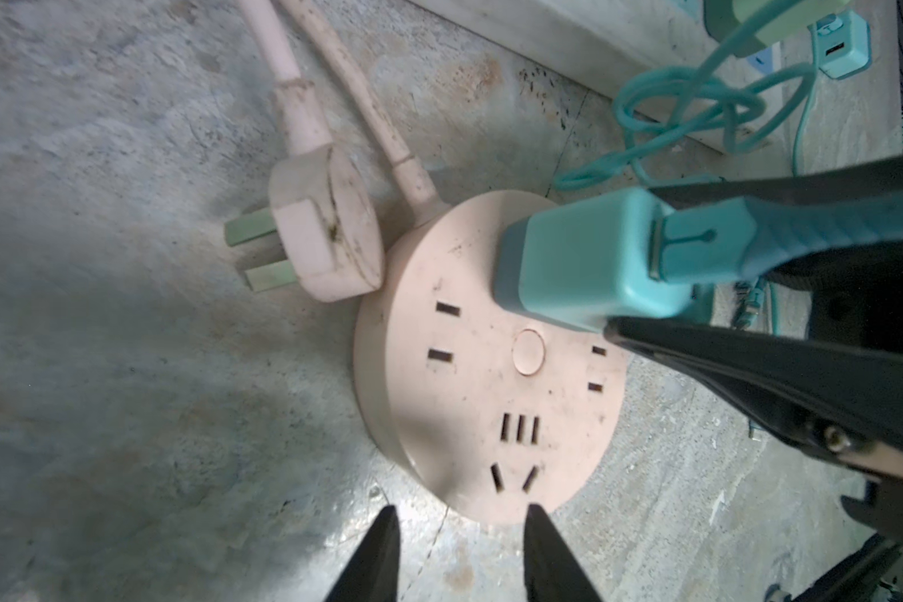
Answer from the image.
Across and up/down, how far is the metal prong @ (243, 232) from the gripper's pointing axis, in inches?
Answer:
Move 2.4 inches left and 2.2 inches up.
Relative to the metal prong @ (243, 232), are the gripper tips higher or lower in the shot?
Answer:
In the shot, the gripper tips appear lower than the metal prong @ (243, 232).
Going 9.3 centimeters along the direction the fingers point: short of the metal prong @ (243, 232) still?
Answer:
nope
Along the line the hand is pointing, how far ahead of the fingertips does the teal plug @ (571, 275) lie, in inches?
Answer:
The teal plug @ (571, 275) is 0.9 inches ahead.
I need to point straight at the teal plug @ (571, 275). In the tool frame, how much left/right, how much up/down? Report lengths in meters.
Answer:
Shift 0.027 meters right and 0.052 meters up.
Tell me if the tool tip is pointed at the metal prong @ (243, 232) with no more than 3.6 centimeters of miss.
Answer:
nope
